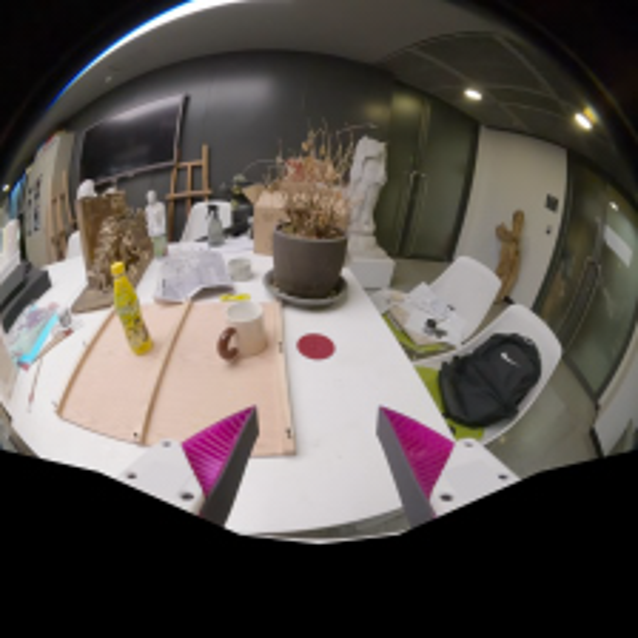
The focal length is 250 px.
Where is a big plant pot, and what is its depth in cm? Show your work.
Position in the image: (309, 266)
Edges: (273, 259), (341, 270)
Size in the image = √((341 − 273)² + (270 − 259)²) = 69 px
Actual size ≈ 19.9 cm
Distance = focal length × actual size ÷ size in the image = 250 × 19.9 ÷ 69 = 72.1 cm
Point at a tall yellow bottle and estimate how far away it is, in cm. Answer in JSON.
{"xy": [129, 309], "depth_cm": 41.7}
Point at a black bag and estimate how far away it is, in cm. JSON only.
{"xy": [485, 377], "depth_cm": 76.3}
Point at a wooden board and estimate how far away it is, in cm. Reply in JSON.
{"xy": [158, 385], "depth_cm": 42.1}
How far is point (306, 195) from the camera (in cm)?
65.2
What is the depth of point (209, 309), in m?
0.673
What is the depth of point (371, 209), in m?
2.246
